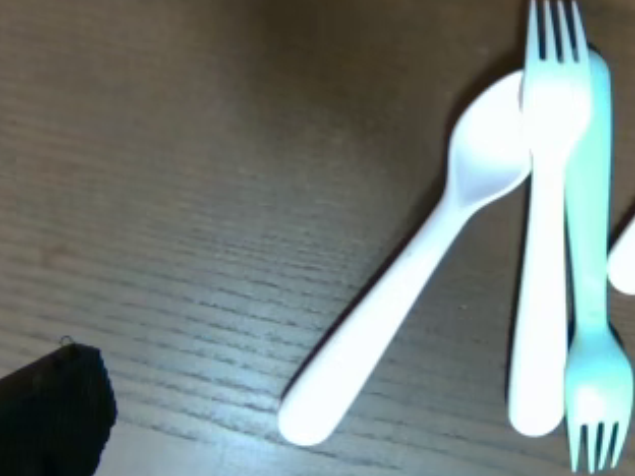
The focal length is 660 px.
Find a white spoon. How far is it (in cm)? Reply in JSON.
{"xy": [485, 149], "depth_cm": 23.8}
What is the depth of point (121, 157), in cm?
23.3
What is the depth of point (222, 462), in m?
0.239
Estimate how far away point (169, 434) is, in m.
0.237
